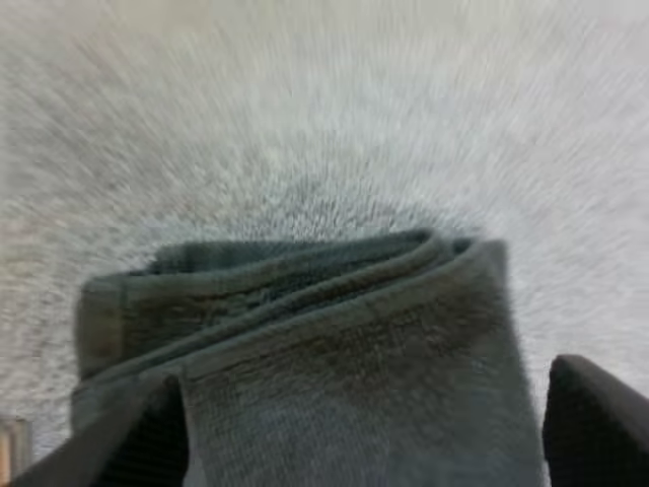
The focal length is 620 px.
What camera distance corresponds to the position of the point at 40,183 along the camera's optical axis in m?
0.23

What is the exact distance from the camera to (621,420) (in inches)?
3.00

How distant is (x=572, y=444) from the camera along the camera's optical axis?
0.295 ft

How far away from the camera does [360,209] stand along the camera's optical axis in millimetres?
231

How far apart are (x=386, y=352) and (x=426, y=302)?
20 millimetres

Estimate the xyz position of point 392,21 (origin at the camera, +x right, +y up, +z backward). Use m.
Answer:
(0.020, 0.084, -0.224)

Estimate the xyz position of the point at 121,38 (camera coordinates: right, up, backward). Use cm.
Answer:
(-7.9, 8.0, -22.9)

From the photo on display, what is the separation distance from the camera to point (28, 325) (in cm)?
23.9

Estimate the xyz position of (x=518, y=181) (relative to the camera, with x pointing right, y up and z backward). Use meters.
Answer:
(0.067, 0.027, -0.228)

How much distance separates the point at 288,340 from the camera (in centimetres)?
20.1

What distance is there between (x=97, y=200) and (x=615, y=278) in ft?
0.64

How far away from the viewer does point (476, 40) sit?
22.3cm

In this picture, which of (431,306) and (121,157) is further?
(121,157)

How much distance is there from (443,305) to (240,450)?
82 mm

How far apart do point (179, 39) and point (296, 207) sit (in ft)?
0.24

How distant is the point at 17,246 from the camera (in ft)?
0.78

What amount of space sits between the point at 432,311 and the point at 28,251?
0.506ft

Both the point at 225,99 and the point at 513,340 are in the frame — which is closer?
the point at 513,340

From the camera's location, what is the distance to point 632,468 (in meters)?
0.08

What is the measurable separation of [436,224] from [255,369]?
0.09 meters

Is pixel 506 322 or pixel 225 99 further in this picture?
pixel 225 99
